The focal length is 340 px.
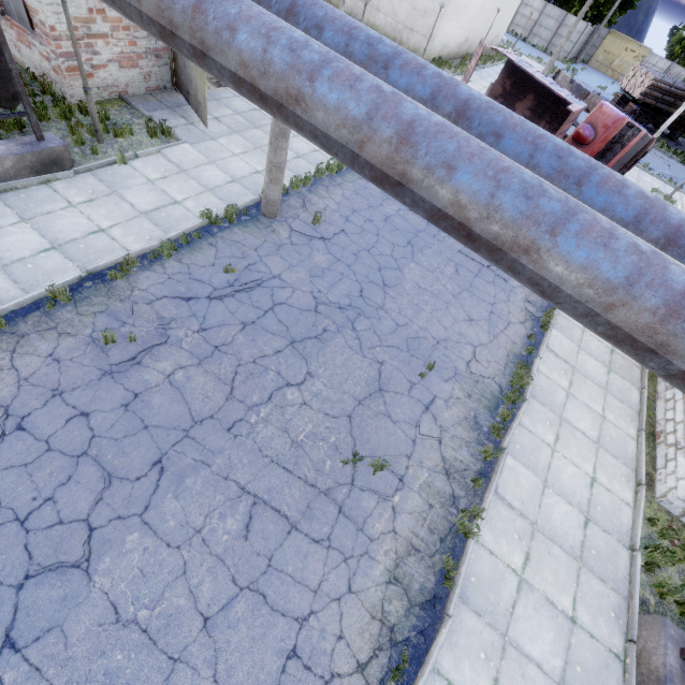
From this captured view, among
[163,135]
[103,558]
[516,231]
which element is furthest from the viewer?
[163,135]

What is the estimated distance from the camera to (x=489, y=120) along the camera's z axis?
110 inches

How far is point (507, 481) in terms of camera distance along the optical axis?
6950 mm

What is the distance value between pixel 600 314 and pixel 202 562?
18.5 ft

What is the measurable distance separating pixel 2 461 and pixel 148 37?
12500 mm

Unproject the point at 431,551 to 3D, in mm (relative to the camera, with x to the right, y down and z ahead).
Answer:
(1510, 3564, 5864)

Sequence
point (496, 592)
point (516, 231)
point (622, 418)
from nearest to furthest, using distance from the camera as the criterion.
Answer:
point (516, 231)
point (496, 592)
point (622, 418)

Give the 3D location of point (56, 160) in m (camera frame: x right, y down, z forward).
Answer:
(-6.84, -4.35, 8.21)

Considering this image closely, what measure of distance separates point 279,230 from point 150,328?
174 inches

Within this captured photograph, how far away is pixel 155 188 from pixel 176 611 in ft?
30.1

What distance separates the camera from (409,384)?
773 centimetres

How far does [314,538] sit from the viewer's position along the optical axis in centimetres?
548

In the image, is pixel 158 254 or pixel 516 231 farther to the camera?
pixel 158 254

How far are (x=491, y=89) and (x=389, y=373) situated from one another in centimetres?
2006

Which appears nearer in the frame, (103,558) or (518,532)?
(103,558)

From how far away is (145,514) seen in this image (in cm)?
503

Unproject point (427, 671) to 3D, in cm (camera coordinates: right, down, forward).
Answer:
(119, 461, 481)

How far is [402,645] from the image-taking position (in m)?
5.01

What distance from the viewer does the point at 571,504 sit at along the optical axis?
23.5 feet

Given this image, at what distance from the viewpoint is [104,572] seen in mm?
4557

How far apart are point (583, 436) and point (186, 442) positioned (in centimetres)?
886

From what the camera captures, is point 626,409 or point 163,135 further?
point 163,135

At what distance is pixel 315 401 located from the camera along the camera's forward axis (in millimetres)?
6847
